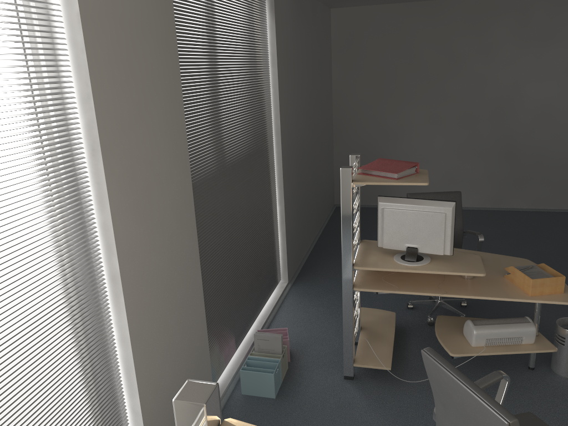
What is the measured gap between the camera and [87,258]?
2063 millimetres

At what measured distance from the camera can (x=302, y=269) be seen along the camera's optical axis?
5557 millimetres

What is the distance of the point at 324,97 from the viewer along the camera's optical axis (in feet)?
22.6

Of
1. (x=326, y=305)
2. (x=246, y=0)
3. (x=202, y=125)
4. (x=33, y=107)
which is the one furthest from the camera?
(x=326, y=305)

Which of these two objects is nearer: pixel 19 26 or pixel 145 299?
pixel 19 26

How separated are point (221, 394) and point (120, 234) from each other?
1720 mm

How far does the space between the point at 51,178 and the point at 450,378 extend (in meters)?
1.68

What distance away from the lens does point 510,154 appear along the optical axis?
7118 millimetres

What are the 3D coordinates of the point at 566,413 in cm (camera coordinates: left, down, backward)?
(-180, 128, -313)

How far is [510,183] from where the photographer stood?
285 inches

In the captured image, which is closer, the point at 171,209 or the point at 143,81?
the point at 143,81

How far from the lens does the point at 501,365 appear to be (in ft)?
12.0

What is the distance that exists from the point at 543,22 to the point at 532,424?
5.98 m

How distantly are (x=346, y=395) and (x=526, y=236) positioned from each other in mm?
4007

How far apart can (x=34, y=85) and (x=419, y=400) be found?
2941 millimetres

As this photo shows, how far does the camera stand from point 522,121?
22.8 ft

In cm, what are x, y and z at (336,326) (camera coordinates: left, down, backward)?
(-46, 100, -432)

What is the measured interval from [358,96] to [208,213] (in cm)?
480

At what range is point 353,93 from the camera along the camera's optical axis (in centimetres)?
743

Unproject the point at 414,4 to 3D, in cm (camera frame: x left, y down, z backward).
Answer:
(-183, -291, -688)

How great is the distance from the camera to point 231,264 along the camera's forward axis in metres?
3.70

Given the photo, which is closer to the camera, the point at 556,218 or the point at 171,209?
the point at 171,209

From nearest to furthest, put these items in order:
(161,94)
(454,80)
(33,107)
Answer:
1. (33,107)
2. (161,94)
3. (454,80)
